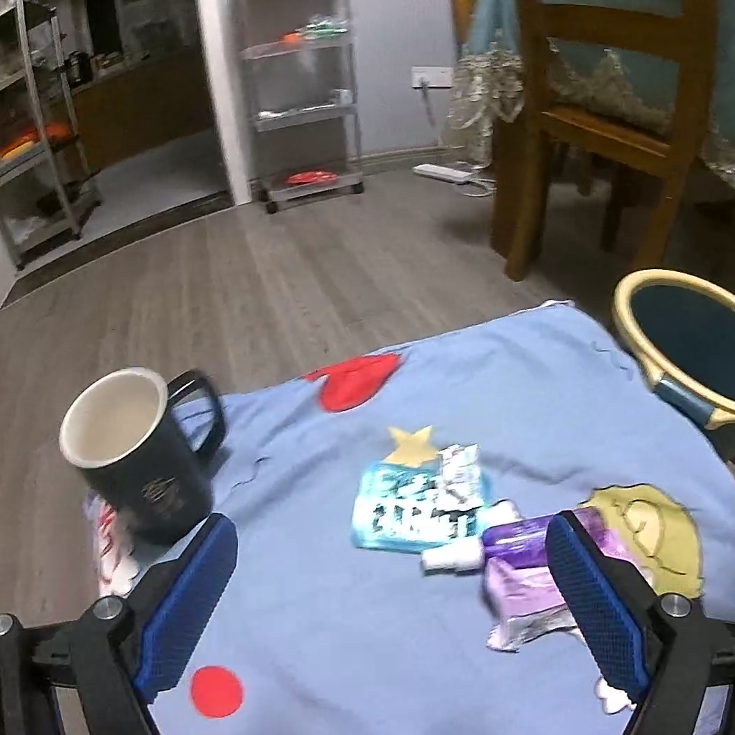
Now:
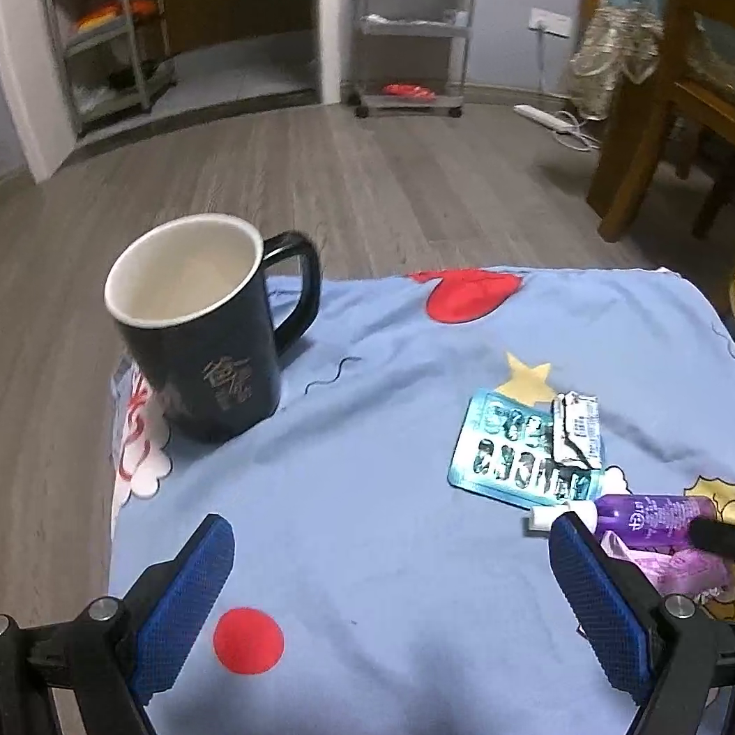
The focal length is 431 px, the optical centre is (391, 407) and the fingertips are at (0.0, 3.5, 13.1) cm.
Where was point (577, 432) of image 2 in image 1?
[458, 479]
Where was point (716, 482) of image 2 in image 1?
[613, 488]
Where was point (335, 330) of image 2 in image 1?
[247, 438]
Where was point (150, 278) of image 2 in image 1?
[90, 428]
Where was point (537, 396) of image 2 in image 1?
[422, 457]
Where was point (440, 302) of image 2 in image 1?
[331, 394]
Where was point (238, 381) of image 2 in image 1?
[170, 495]
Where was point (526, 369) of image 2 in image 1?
[408, 436]
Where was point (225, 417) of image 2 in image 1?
[169, 523]
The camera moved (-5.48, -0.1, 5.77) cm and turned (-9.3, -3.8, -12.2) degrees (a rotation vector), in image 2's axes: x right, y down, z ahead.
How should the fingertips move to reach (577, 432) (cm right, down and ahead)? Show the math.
Same point in image 1: (458, 479)
Lens distortion: too large to triangulate
Estimated depth: about 25.4 cm
Right of the camera: about 11.8 cm
Down from the camera: about 1.6 cm
Offset = (right, down, depth) - fingertips = (11.8, 1.6, 25.4) - (0.0, 3.5, 13.1) = (11.8, -1.9, 12.3) cm
If I closed now, would that point be between the fingertips? no
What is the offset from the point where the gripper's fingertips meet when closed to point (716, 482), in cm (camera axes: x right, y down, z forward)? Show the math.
Same point in image 1: (613, 488)
Lens distortion: too large to triangulate
Estimated depth: about 24.4 cm
Right of the camera: about 23.6 cm
Down from the camera: about 5.5 cm
Offset = (right, down, depth) - fingertips = (23.6, 5.5, 24.4) - (0.0, 3.5, 13.1) = (23.6, 2.0, 11.3) cm
If I closed now, would that point be between the fingertips? no
